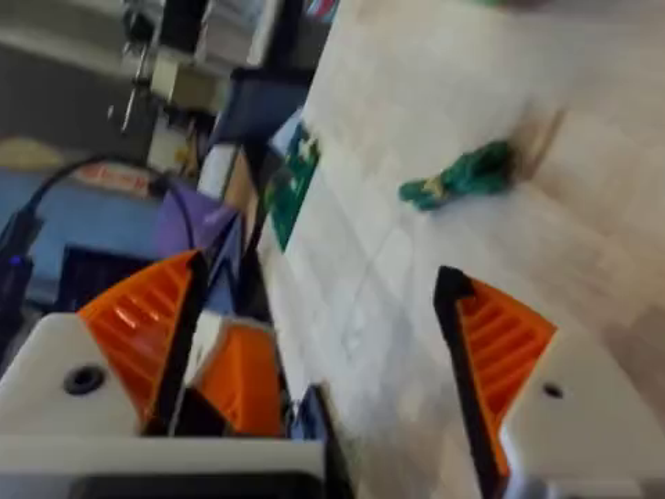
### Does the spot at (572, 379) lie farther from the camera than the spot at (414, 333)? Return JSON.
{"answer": false}

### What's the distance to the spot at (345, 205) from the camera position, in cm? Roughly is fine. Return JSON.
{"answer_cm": 59}

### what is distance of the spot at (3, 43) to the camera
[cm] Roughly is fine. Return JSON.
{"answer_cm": 561}

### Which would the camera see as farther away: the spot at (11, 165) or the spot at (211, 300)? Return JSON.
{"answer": "spot at (11, 165)"}

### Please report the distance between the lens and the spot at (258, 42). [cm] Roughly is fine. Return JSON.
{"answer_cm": 219}

